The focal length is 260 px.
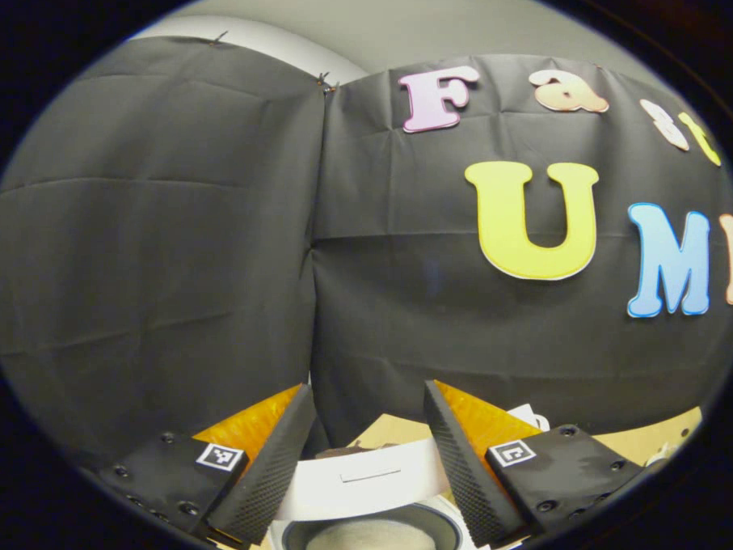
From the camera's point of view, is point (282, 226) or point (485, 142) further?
point (282, 226)

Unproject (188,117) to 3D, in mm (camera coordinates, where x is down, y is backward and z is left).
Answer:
(-515, -469, 507)

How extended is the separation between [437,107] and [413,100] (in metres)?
0.103

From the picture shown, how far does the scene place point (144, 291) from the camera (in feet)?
1.477

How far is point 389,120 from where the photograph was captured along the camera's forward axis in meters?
0.728

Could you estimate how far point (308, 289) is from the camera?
0.830m

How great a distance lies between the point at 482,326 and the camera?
590 mm

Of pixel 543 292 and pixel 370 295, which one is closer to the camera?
pixel 543 292

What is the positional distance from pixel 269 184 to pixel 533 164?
759 millimetres

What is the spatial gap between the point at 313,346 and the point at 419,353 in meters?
0.399

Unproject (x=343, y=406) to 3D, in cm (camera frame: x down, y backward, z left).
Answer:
(54.4, -82.6, 8.1)

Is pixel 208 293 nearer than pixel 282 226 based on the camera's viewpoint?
Yes

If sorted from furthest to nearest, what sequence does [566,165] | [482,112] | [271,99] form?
[271,99] > [482,112] > [566,165]

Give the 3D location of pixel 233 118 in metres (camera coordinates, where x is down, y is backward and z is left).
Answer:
(-0.554, -0.580, 0.412)

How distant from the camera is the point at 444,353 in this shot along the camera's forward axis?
2.092 feet

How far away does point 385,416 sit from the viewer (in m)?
0.686

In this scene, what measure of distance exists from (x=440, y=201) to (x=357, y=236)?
10.87 inches

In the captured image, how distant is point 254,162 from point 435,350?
81.5 centimetres

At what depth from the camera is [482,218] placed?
587 millimetres

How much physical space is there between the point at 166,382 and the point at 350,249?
0.703 meters

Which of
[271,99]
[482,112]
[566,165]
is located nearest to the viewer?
[566,165]

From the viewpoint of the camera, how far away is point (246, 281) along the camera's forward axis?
0.671 m

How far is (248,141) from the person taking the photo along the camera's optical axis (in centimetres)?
63.8
